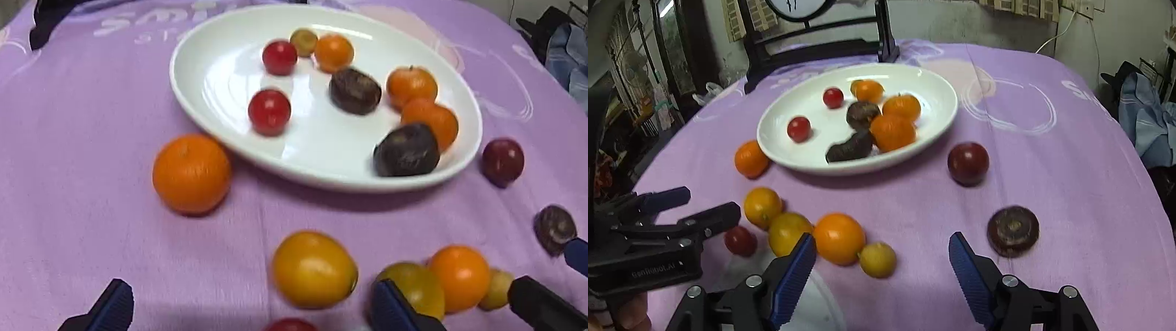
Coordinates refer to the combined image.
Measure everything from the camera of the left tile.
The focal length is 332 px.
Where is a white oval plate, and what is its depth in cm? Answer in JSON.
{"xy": [224, 93], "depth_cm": 25.3}
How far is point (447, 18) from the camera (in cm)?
38.8
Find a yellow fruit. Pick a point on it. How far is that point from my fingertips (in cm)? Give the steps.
Where the fingertips would meet: pixel (250, 282), depth ~ 13.1 cm
Yellow fruit: pixel (313, 269), depth ~ 14.4 cm
Ahead = object depth - fingertip depth = 14.4 - 13.1 = 1.3 cm
Right of the fingertips ~ 2.8 cm
Down from the fingertips ~ -0.2 cm
Total distance = sqrt(ahead**2 + right**2 + down**2) = sqrt(1.3**2 + 2.8**2 + (-0.2)**2) = 3.1 cm
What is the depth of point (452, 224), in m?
0.195
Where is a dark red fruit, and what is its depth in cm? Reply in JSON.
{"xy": [503, 160], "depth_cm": 20.2}
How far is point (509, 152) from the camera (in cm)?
19.9
